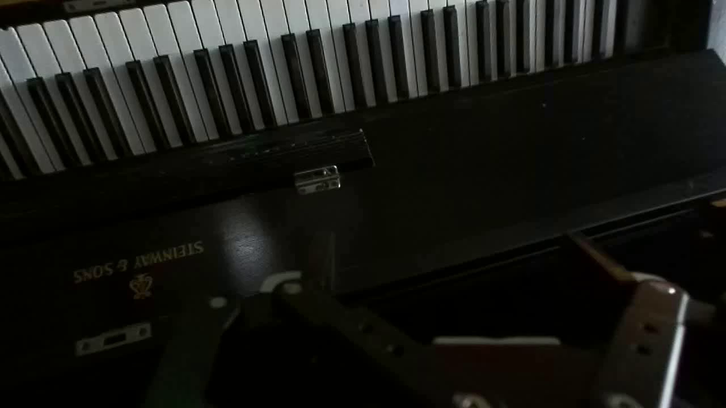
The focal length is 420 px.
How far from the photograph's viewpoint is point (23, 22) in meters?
0.411

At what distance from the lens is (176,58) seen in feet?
1.470

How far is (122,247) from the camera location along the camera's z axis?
0.386m

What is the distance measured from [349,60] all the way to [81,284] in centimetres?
35.4

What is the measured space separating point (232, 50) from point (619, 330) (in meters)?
0.462

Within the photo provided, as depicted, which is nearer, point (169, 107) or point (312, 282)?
point (312, 282)

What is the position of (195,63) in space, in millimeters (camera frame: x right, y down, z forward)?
(-185, -155, 454)

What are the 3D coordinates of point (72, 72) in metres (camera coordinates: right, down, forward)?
(-0.303, -0.139, 0.431)

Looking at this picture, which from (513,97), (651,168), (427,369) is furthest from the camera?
(513,97)

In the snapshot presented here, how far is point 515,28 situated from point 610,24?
13.7 centimetres

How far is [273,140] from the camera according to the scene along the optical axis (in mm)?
475

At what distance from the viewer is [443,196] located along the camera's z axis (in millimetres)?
391

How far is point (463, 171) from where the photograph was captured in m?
0.411

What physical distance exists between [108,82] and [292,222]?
257 millimetres

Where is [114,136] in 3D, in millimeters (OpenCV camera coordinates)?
(-274, -76, 455)

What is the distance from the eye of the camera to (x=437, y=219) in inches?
14.73

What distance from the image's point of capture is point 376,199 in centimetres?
39.5

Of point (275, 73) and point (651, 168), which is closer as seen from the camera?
point (651, 168)

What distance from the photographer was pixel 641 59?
0.537 metres

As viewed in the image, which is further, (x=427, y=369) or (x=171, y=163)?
(x=171, y=163)

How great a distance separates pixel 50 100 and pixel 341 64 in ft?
1.013

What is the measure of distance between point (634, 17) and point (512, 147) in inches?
11.93

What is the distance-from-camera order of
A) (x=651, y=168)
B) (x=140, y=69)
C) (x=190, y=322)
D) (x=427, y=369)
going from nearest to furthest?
(x=427, y=369) < (x=190, y=322) < (x=651, y=168) < (x=140, y=69)
